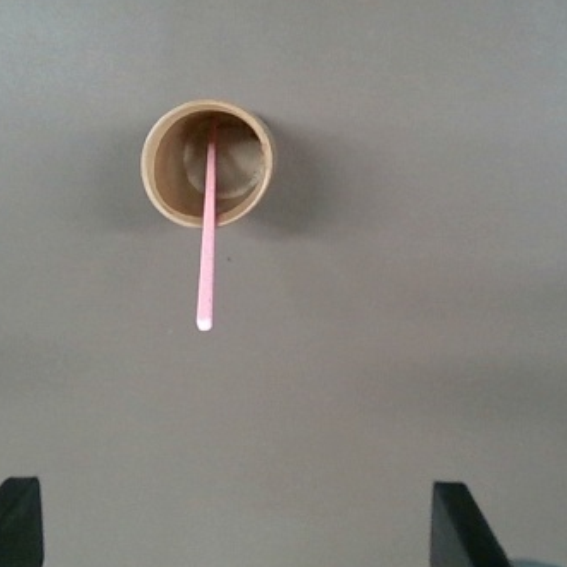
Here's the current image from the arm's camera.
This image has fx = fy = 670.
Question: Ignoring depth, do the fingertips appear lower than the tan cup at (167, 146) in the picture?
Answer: Yes.

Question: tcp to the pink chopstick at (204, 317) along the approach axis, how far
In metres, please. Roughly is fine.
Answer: 0.19 metres along the approach axis.

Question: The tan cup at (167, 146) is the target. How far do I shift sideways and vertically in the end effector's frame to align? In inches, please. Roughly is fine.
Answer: Shift 3 inches to the left and 4 inches up.

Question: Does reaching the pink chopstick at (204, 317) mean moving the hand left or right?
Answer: Left, I think.

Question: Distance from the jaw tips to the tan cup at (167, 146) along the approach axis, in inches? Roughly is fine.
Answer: About 12 inches along the axis.

